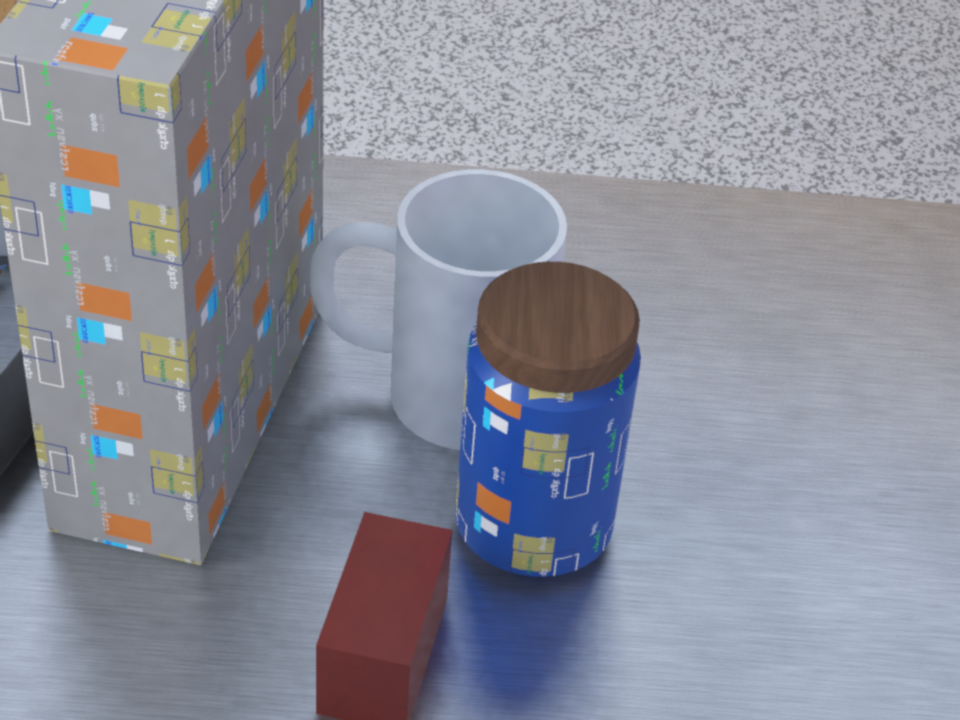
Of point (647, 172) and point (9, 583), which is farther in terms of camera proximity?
point (647, 172)

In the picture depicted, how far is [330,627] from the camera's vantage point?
0.656 m

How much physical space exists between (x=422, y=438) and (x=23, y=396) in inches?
6.44

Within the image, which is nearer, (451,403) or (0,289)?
(451,403)

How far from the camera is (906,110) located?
2.030 metres

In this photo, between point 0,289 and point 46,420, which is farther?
point 0,289

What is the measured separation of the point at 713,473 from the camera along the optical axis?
2.549ft

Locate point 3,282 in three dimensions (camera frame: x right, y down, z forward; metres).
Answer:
(-0.214, -0.035, 0.837)

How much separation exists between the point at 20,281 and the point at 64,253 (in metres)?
0.025

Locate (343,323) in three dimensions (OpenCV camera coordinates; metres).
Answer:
(-0.057, -0.015, 0.784)

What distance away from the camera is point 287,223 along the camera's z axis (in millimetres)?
746

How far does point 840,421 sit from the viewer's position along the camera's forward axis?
804 millimetres

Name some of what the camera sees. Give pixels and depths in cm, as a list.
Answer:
- block (383, 620): 66.0 cm
- mug (436, 291): 72.4 cm

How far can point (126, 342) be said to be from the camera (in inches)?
25.60

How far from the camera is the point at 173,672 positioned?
686 millimetres

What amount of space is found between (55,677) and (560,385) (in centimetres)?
21.4

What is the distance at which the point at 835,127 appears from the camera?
1.998 meters

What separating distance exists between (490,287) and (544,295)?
20 mm
